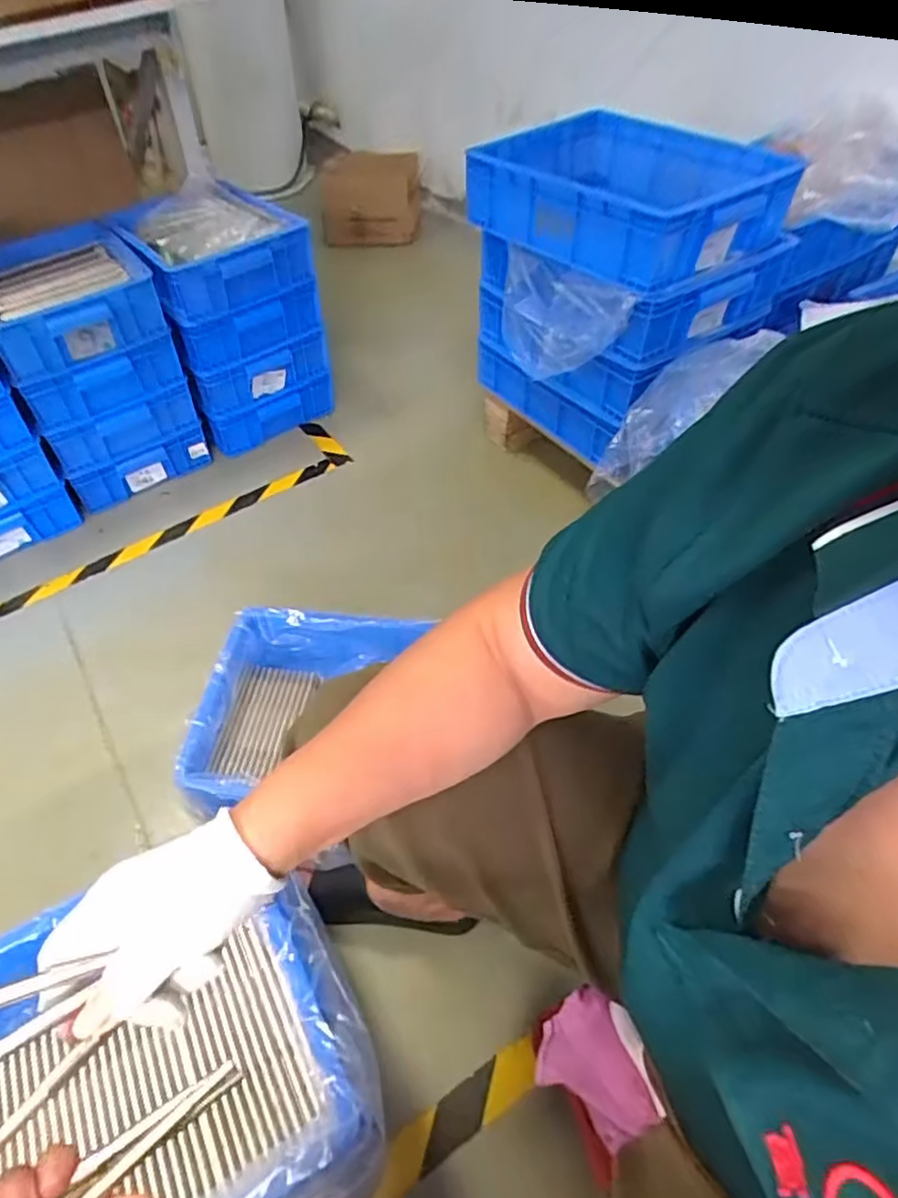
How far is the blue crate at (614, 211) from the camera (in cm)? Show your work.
Edges: (466, 156), (781, 232)
True span: about 51.6 cm
Apparent span = sqrt((781 - 466)^2 + (232 - 156)^2) = 324 px
Focal length: about 650 px
Depth = focal length * true span / apparent span = 650 * 51.6 / 324 = 103.5 cm
